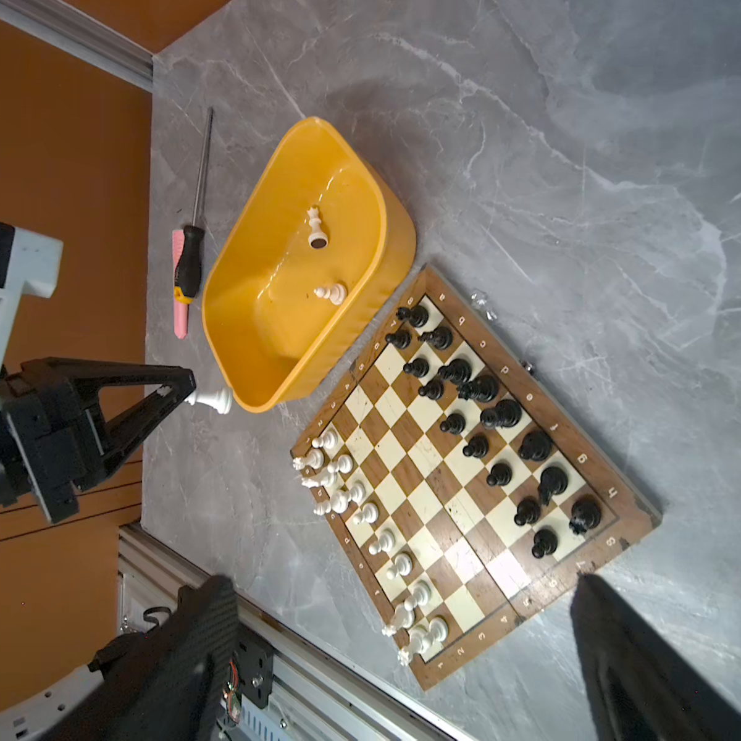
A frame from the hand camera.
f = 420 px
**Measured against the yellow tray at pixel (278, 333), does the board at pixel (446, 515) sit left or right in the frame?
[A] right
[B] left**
[A]

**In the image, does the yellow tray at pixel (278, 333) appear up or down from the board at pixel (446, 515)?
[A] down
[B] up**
[B]

